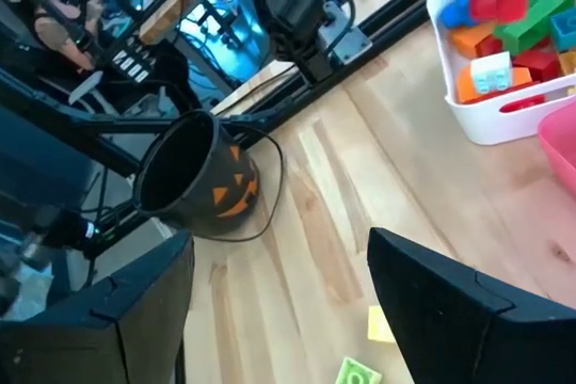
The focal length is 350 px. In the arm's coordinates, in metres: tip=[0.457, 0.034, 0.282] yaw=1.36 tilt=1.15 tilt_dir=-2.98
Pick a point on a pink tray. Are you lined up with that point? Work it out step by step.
Pink tray: pixel (569, 128)
Where the gripper would land if lowered vertically: (491, 376)
Gap right in the image ≈ 0.134 m
Gap up in the image ≈ 0.172 m
Image right, in the arm's axes = (cos(yaw), sin(yaw)) = (cos(1.36), sin(1.36)) = (0.209, 0.978)
Image up, in the arm's axes = (-sin(yaw), cos(yaw)) = (-0.978, 0.209)
Move = gap right × image right + gap up × image up = 0.134 × (0.209, 0.978) + 0.172 × (-0.978, 0.209) = (-0.140, 0.167) m
Target = tip + move = (0.457, 0.034) + (-0.140, 0.167) = (0.317, 0.201) m
Length of the move = √((-0.140)² + 0.167²) = 0.218 m
Lined up (within 0.02 m)? 0.218 ≥ 0.02, so no
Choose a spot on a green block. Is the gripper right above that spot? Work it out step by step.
Green block: pixel (521, 35)
Where the gripper would land if lowered vertically: (491, 376)
Gap right in the image ≈ 0.145 m
Gap up in the image ≈ 0.278 m
Image right, in the arm's axes = (cos(yaw), sin(yaw)) = (cos(1.36), sin(1.36)) = (0.209, 0.978)
Image up, in the arm's axes = (-sin(yaw), cos(yaw)) = (-0.978, 0.209)
Move = gap right × image right + gap up × image up = 0.145 × (0.209, 0.978) + 0.278 × (-0.978, 0.209) = (-0.242, 0.200) m
Target = tip + move = (0.457, 0.034) + (-0.242, 0.200) = (0.215, 0.234) m
Length of the move = √((-0.242)² + 0.200²) = 0.314 m
Lined up (within 0.02 m)? 0.314 ≥ 0.02, so no
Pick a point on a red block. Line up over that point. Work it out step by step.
Red block: pixel (540, 60)
Where the gripper would land if lowered vertically: (491, 376)
Gap right in the image ≈ 0.151 m
Gap up in the image ≈ 0.262 m
Image right, in the arm's axes = (cos(yaw), sin(yaw)) = (cos(1.36), sin(1.36)) = (0.209, 0.978)
Image up, in the arm's axes = (-sin(yaw), cos(yaw)) = (-0.978, 0.209)
Move = gap right × image right + gap up × image up = 0.151 × (0.209, 0.978) + 0.262 × (-0.978, 0.209) = (-0.225, 0.202) m
Target = tip + move = (0.457, 0.034) + (-0.225, 0.202) = (0.232, 0.236) m
Length of the move = √((-0.225)² + 0.202²) = 0.302 m
Lined up before the move (within 0.02 m)? 0.302 ≥ 0.02, so no
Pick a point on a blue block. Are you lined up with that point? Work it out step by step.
Blue block: pixel (575, 21)
Where the gripper would land if lowered vertically: (491, 376)
Gap right in the image ≈ 0.187 m
Gap up in the image ≈ 0.278 m
Image right, in the arm's axes = (cos(yaw), sin(yaw)) = (cos(1.36), sin(1.36)) = (0.209, 0.978)
Image up, in the arm's axes = (-sin(yaw), cos(yaw)) = (-0.978, 0.209)
Move = gap right × image right + gap up × image up = 0.187 × (0.209, 0.978) + 0.278 × (-0.978, 0.209) = (-0.233, 0.241) m
Target = tip + move = (0.457, 0.034) + (-0.233, 0.241) = (0.224, 0.275) m
Length of the move = √((-0.233)² + 0.241²) = 0.335 m
Lined up (within 0.02 m)? 0.335 ≥ 0.02, so no
